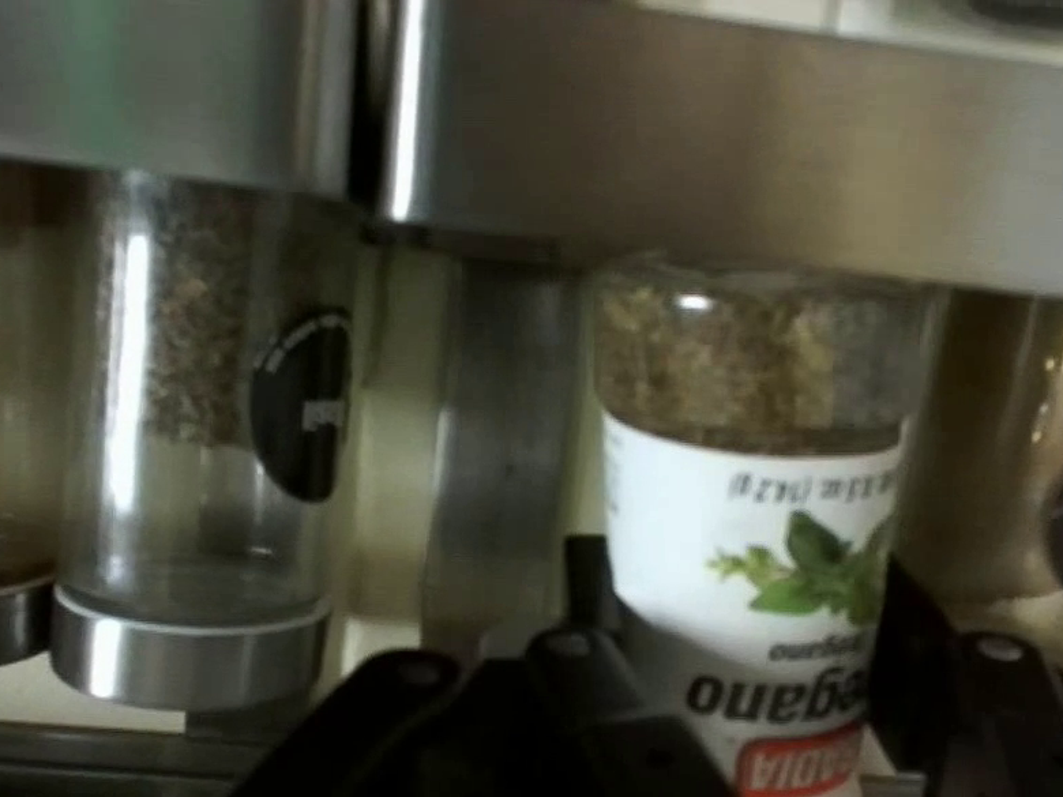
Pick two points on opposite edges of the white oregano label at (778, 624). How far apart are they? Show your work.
Actual size ≈ 3.3 cm
Opposite edges: (629, 609), (873, 634)
Apparent size = √((873 - 629)² + (634 - 609)²) = 245 px
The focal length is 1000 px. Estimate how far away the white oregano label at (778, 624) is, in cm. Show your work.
Depth = focal length · actual size / apparent size = 1000 · 3.3 / 245 = 13.5 cm
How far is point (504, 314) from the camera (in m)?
0.19
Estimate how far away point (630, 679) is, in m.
0.12
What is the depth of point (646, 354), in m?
0.13
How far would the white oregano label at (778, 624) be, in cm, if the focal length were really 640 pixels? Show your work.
Depth = focal length · actual size / apparent size = 640 · 3.3 / 245 = 8.6 cm
